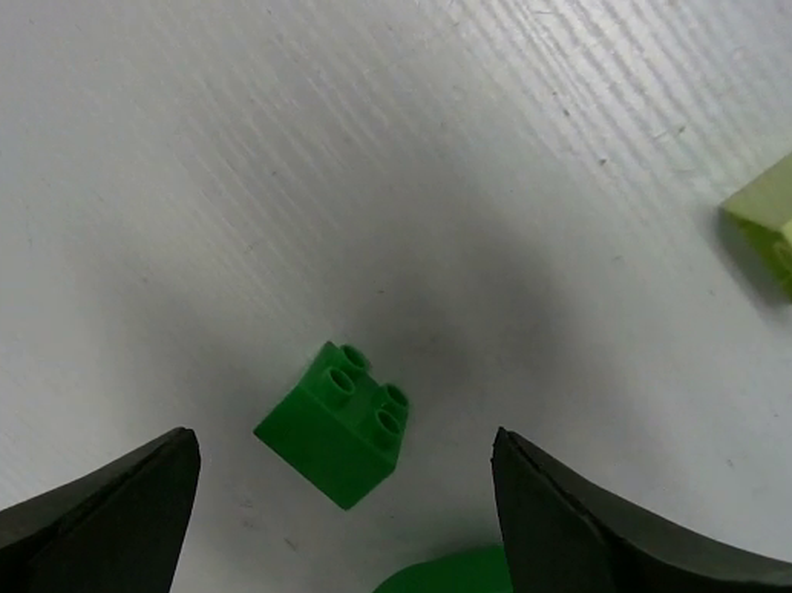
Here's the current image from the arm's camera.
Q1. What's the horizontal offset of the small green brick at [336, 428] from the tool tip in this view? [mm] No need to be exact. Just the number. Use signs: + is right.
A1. -2

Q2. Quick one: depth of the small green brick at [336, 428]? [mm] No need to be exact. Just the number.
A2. 145

